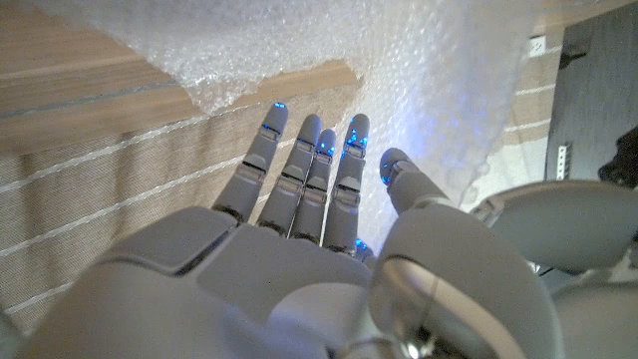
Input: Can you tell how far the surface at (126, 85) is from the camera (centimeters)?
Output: 16.4
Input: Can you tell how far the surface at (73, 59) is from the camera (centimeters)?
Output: 12.2
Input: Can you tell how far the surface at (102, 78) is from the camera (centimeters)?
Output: 14.8
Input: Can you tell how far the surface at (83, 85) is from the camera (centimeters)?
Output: 15.0
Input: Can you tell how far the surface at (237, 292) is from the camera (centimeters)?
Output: 5.5
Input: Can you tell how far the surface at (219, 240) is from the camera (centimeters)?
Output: 6.6
